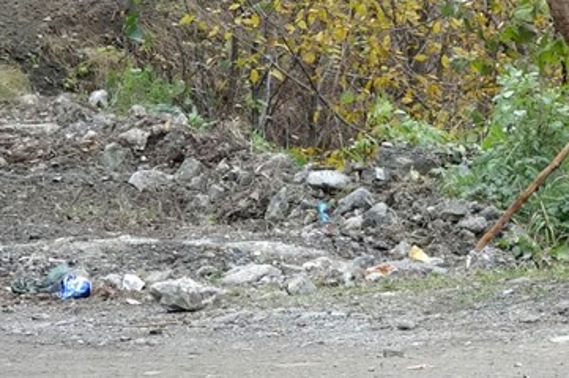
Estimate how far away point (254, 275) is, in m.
14.95
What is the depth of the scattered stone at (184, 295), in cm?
1411.7
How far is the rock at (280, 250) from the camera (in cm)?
1587.5
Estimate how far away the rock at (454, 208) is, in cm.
1703.1
